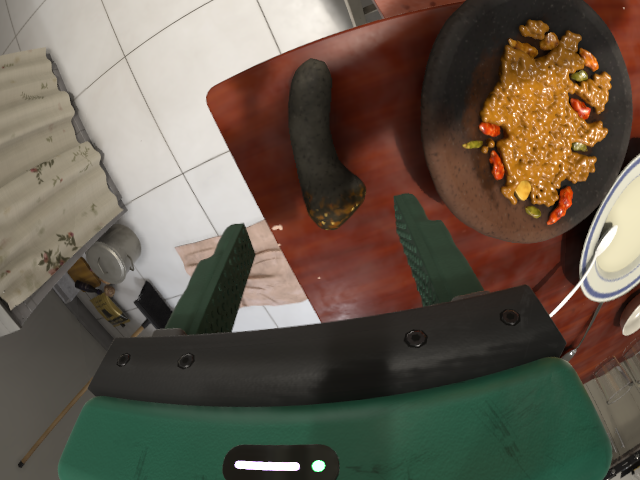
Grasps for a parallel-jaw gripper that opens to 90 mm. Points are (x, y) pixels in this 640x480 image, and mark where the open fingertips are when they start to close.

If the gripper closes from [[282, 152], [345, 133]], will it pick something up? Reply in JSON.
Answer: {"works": true}

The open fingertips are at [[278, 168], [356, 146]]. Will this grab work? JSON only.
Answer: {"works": true}

